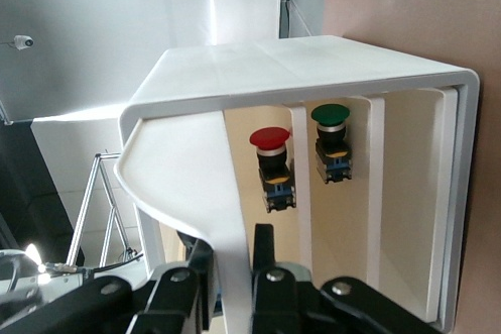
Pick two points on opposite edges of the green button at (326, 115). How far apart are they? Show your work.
True span ≈ 3.7 cm
Edge pixels: (311, 115), (349, 115)
Apparent span = 349 - 311 = 38 px
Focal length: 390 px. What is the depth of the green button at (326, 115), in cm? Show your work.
Depth = focal length × true span / apparent span = 390 × 3.7 / 38 = 38.0 cm
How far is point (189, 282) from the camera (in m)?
0.116
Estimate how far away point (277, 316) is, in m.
0.094
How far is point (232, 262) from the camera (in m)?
0.142
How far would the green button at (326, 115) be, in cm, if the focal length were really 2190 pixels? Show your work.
Depth = focal length × true span / apparent span = 2190 × 3.7 / 38 = 213.2 cm
